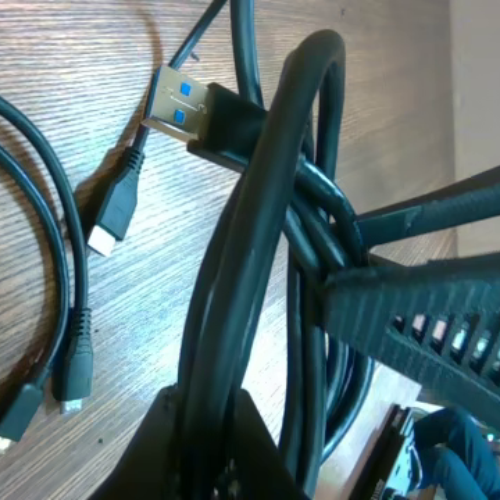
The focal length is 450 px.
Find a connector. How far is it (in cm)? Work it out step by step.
Location: (72, 379)
Endpoints: (72, 315), (72, 410)
Size in the image = 410 - 315 = 95 px
Physical size ≈ 4.2 cm
Distance = focal length · physical size / size in the image = 450 · 4.2 / 95 = 19.9 cm
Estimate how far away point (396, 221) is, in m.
0.131
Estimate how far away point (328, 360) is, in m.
0.128
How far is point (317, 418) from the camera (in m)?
0.118
